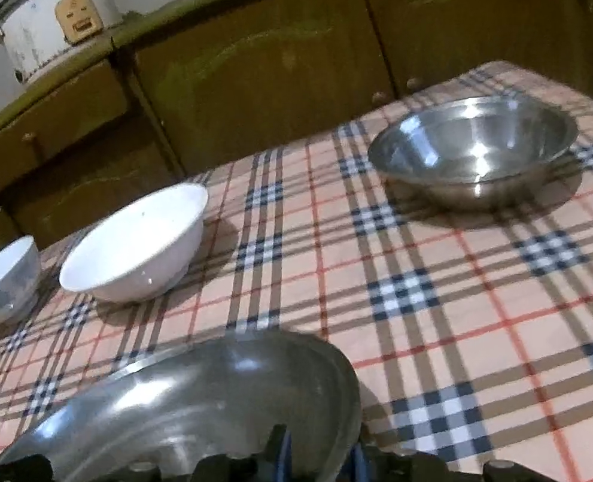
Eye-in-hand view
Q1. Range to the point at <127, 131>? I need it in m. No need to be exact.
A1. ~0.73 m

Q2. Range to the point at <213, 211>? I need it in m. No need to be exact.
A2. ~0.48 m

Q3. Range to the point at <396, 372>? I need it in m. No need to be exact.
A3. ~0.22 m

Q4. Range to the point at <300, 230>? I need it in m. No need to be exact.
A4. ~0.38 m

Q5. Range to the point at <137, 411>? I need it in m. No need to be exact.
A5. ~0.22 m

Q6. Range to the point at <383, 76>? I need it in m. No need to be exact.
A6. ~0.67 m

